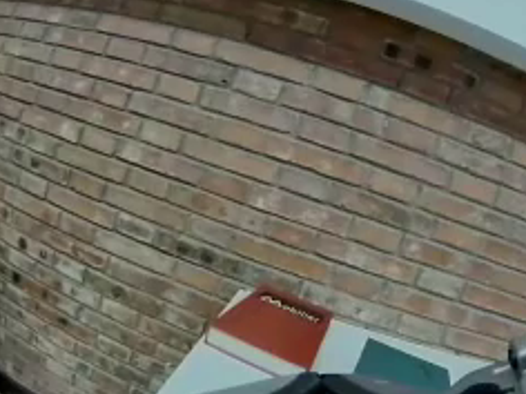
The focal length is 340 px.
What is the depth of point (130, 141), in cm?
74.9
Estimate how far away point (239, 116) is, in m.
0.730
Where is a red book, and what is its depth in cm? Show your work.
Location: (270, 328)
Edge pixels: (228, 311), (316, 349)
Apparent size = sqrt((316 - 228)^2 + (349 - 311)^2) = 96 px
Real size: about 16.0 cm
Distance from the camera = focal length * real size / apparent size = 340 * 16.0 / 96 = 56.7 cm
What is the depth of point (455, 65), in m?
0.692
